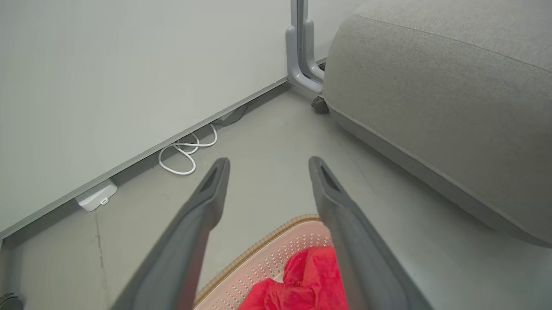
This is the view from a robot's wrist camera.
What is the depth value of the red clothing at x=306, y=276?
Somewhere near 30.1cm.
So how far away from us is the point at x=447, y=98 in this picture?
It's about 32.6cm away.
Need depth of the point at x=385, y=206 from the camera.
Roughly 49.2cm from the viewpoint.
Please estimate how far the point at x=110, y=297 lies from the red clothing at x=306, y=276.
approx 42.3cm
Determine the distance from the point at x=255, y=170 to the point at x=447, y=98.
Somewhere around 45.2cm.
